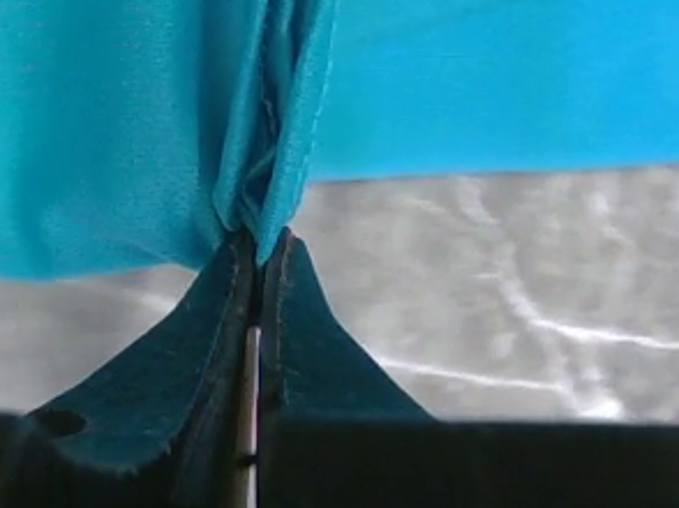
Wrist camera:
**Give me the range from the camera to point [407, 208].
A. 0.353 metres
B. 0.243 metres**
B. 0.243 metres

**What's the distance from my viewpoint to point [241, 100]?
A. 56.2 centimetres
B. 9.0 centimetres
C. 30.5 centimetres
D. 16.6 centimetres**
D. 16.6 centimetres

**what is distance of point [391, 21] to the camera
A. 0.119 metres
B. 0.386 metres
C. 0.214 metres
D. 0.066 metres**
C. 0.214 metres

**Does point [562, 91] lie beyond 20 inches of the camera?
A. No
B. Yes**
A. No

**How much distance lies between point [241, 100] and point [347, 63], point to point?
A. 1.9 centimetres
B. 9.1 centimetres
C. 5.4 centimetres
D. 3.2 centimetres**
C. 5.4 centimetres

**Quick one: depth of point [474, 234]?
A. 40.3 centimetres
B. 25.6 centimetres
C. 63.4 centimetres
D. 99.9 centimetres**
B. 25.6 centimetres

